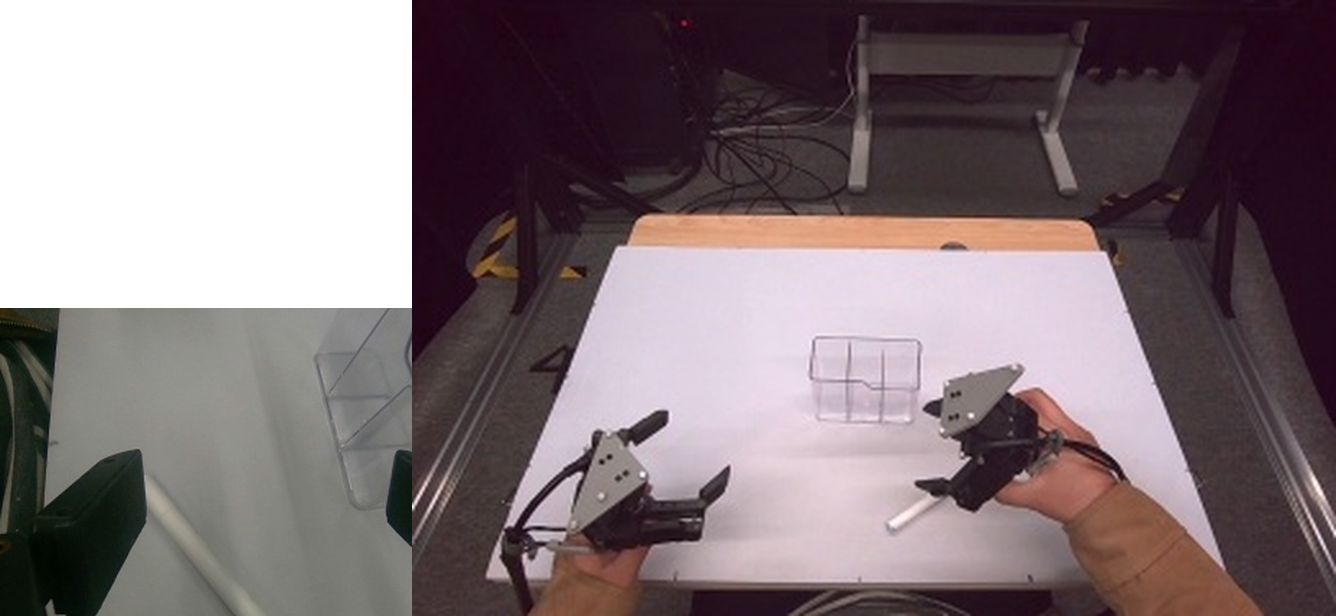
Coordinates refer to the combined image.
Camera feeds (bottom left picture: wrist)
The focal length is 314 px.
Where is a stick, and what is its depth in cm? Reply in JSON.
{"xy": [193, 551], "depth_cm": 17.1}
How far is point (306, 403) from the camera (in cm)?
23.4
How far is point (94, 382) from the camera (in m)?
0.217
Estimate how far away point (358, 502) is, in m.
0.208
